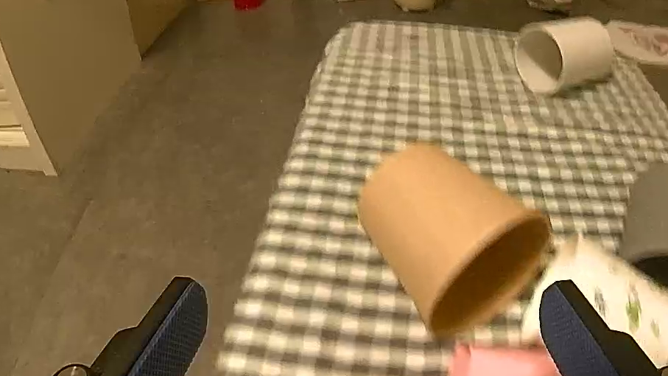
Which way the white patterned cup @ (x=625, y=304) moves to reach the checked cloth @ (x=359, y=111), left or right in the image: left.
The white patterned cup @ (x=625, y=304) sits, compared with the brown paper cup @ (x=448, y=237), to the right in the photo.
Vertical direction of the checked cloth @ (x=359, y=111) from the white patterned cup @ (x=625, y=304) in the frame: up
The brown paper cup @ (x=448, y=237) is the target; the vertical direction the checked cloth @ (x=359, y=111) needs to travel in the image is down.
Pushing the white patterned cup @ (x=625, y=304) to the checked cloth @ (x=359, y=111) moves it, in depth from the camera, farther
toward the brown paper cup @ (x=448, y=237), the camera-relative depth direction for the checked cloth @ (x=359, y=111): closer
